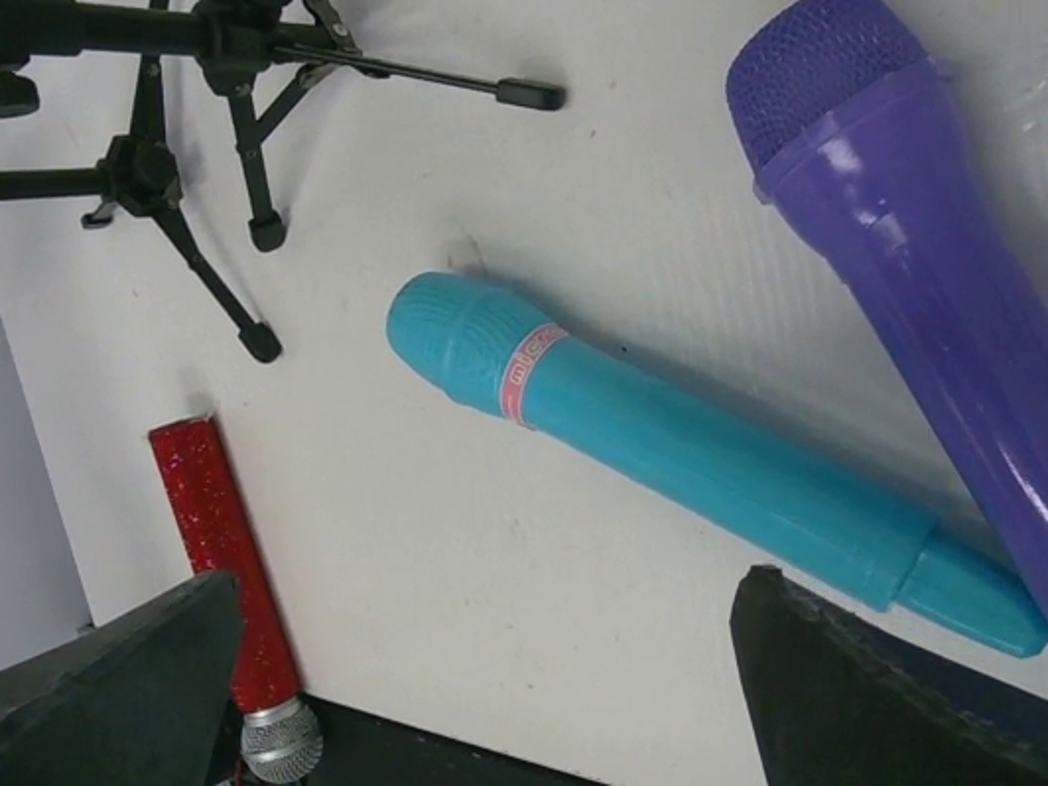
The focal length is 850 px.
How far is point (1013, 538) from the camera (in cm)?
20.3
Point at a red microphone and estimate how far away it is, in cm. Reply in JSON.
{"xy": [280, 725], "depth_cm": 52.3}
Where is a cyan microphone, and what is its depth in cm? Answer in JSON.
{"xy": [477, 341], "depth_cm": 29.6}
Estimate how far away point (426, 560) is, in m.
0.419
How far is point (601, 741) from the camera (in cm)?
36.9
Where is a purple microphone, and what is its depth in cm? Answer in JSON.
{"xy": [844, 107], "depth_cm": 18.8}
